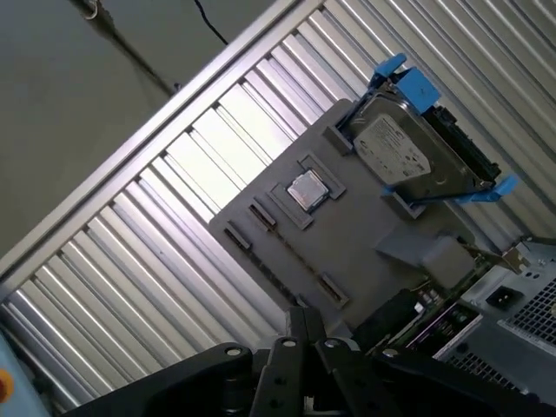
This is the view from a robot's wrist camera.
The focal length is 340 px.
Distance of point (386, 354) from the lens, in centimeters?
10.6
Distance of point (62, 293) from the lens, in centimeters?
37.7
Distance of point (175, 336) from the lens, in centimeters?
37.9
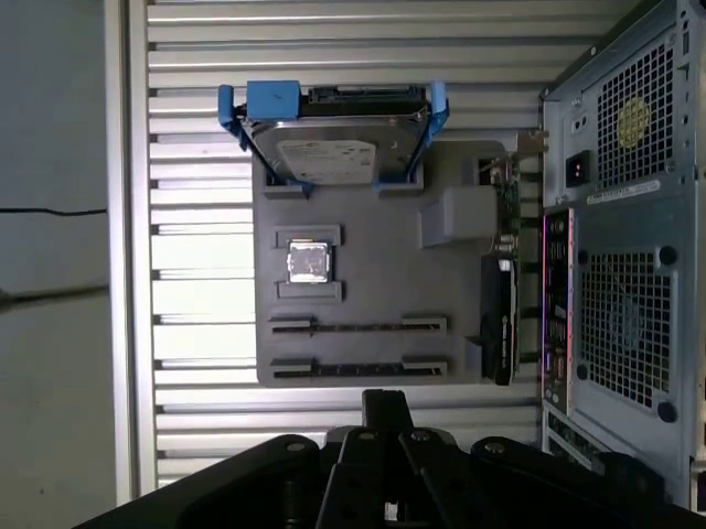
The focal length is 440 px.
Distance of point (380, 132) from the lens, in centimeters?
24.0
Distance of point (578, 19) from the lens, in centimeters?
37.6
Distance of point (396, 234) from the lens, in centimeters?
37.1
